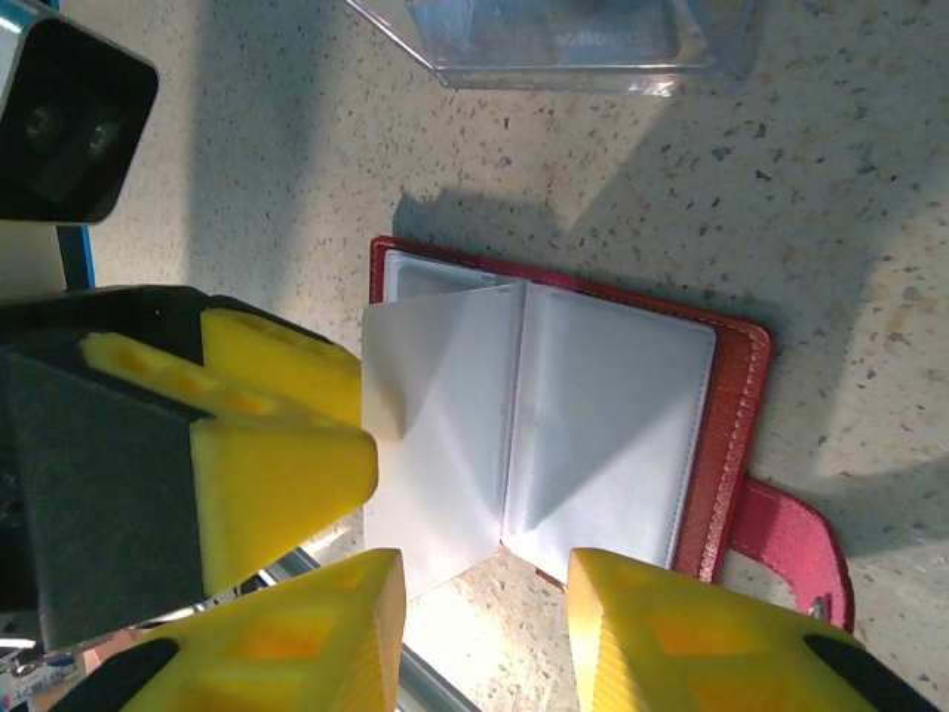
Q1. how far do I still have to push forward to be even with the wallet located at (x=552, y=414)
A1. 8.7cm.

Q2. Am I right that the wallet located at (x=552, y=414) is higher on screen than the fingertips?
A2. Yes.

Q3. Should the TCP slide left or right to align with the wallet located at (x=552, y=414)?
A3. Right.

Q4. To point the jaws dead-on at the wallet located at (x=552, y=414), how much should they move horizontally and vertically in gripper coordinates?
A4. 2.2cm to the right / 2.2cm down.

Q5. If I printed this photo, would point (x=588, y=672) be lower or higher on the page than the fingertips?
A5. Lower.

